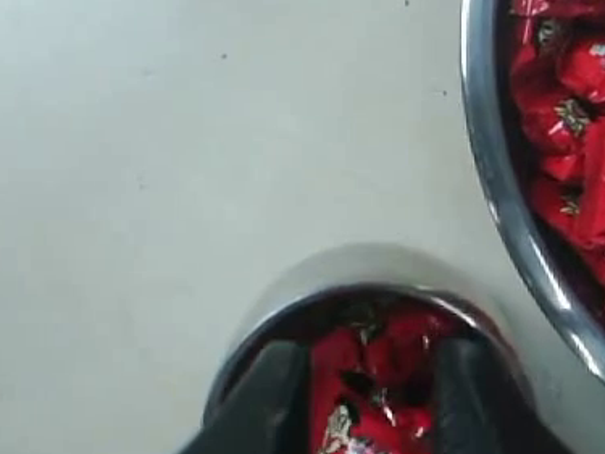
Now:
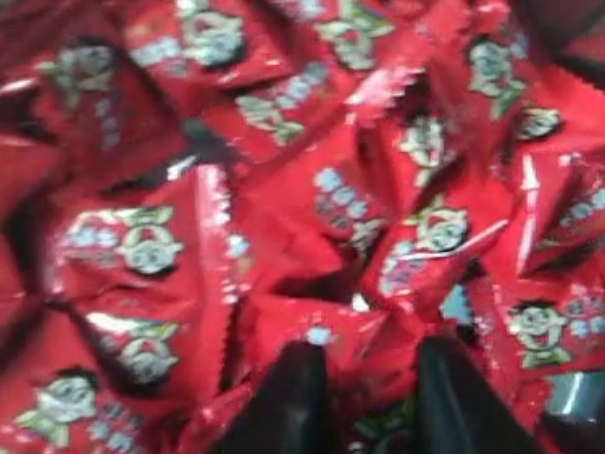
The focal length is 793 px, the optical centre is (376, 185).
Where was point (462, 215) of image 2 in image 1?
out of view
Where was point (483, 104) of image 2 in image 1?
out of view
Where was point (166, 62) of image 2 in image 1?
out of view
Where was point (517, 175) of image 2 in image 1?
out of view
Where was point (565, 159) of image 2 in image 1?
out of view
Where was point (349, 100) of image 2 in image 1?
out of view
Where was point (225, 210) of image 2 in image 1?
out of view
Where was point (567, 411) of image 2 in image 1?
out of view
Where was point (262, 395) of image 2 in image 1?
on the gripper
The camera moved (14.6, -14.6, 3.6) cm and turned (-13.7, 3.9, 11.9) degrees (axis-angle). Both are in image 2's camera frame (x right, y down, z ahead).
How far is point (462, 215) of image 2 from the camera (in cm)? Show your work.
Same point in image 1: out of view, so can't triangulate
Estimated depth ≈ 16.6 cm
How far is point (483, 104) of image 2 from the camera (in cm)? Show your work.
Same point in image 1: out of view, so can't triangulate
Estimated depth ≈ 15.1 cm
